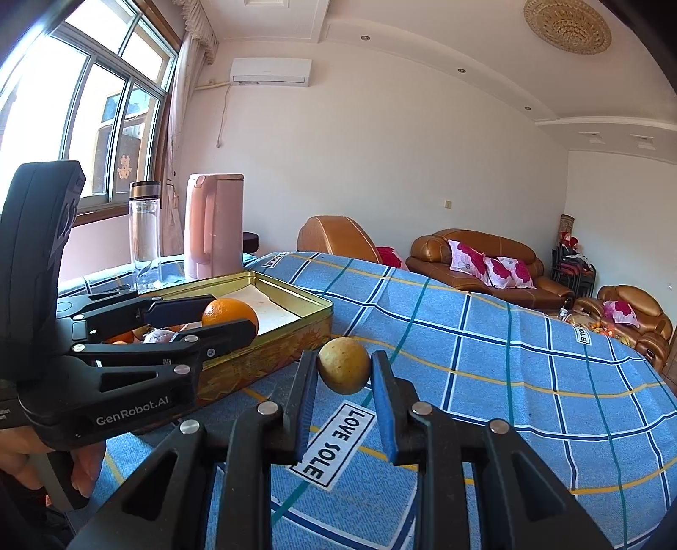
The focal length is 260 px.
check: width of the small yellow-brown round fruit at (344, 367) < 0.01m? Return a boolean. false
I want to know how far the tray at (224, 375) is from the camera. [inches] Estimated at 8.5in.
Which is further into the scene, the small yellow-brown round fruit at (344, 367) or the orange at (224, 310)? The orange is more distant.
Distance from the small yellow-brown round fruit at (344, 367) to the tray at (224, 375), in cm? Best guess: 15.9cm.
